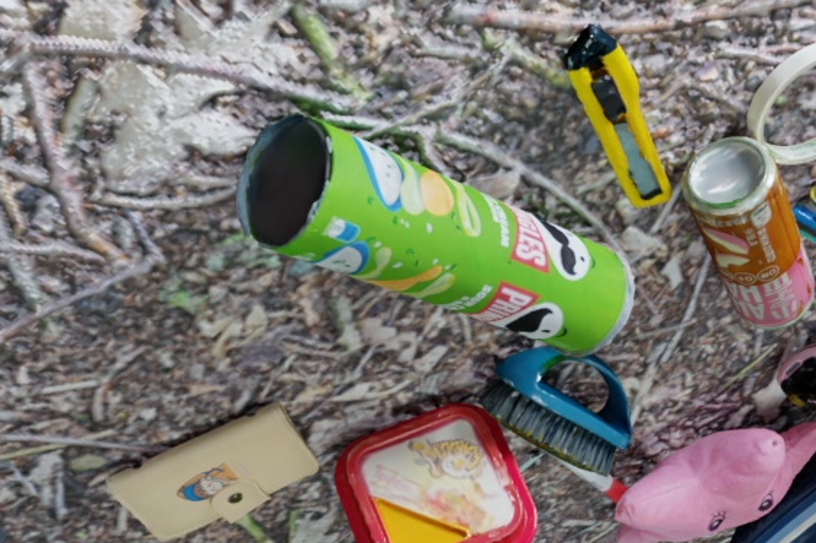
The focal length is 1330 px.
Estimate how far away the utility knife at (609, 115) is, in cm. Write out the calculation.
Opposite edges: (583, 29), (664, 203)
Actual size across the view ≈ 10.8 cm
Size in pixels = sqrt((664 - 583)^2 + (203 - 29)^2) = 192 px
Distance = focal length * actual size / size in pixels = 1330 * 10.8 / 192 = 74.8 cm
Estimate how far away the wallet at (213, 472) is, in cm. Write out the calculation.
Opposite edges: (132, 516), (302, 439)
Actual size across the view ≈ 11.8 cm
Size in pixels = sqrt((302 - 132)^2 + (516 - 439)^2) = 187 px
Distance = focal length * actual size / size in pixels = 1330 * 11.8 / 187 = 83.9 cm
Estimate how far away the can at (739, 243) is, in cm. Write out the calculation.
Opposite edges: (712, 143), (793, 322)
Actual size across the view ≈ 12.4 cm
Size in pixels = sqrt((793 - 712)^2 + (322 - 143)^2) = 196 px
Distance = focal length * actual size / size in pixels = 1330 * 12.4 / 196 = 84.1 cm
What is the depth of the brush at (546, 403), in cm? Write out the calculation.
Opposite edges: (495, 366), (630, 439)
Actual size across the view ≈ 10.4 cm
Size in pixels = sqrt((630 - 495)^2 + (439 - 366)^2) = 153 px
Distance = focal length * actual size / size in pixels = 1330 * 10.4 / 153 = 90.4 cm
